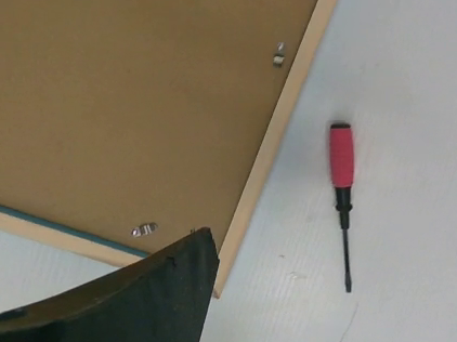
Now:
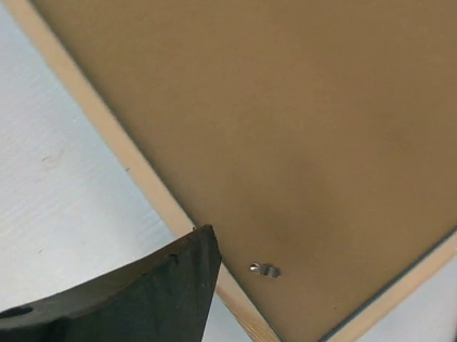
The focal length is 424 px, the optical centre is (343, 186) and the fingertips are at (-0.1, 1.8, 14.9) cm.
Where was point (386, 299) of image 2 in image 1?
[252, 182]
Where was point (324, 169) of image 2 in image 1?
[132, 124]
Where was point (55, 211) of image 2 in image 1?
out of view
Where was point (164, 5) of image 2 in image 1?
out of view
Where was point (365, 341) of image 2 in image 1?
[257, 231]
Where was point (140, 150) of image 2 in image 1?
out of view
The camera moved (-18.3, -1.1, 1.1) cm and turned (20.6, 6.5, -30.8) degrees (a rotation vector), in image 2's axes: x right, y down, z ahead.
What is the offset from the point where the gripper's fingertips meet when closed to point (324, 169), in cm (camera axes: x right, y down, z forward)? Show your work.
In image 1: (132, 124)
Lens distortion: small
With the camera's turn undone = (132, 124) rotated by (-20.6, -6.5, 30.8) degrees = (103, 156)
Disparity in x = 103 - 324 = -221 px
Pixels from centre = 103 - 343 = -240 px
Depth = (focal length × move right - pixels from centre × move ahead) / disparity = (424 × (-18.3) - (-240) × 1.1) / (-221) = (-7759.2 - (-264)) / (-221) = -7495.2 / (-221) = 33.9 cm
Right of the camera = (x - centre x) × depth / focal length = (324 - 343) × 33.9 / 424 = -1.5 cm
Down from the camera = (y - centre y) × depth / focal length = (169 - 186) × 33.9 / 424 = -1.4 cm
From the fingertips = (right, down, depth) - fingertips = (-1.5, -1.4, 33.9) - (-0.1, 1.8, 14.9) = (-1.4, -3.2, 19.0) cm
If I closed now, would that point be between the fingertips? no
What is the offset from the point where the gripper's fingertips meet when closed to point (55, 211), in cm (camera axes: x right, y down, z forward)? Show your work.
In image 1: out of view, so can't triangulate
Depth ≈ 28.5 cm
Right of the camera ≈ -19.6 cm
Down from the camera ≈ 1.7 cm
From the fingertips = (right, down, depth) - fingertips = (-19.6, 1.7, 28.5) - (-0.1, 1.8, 14.9) = (-19.5, -0.1, 13.6) cm
If I closed now, would that point be between the fingertips? no
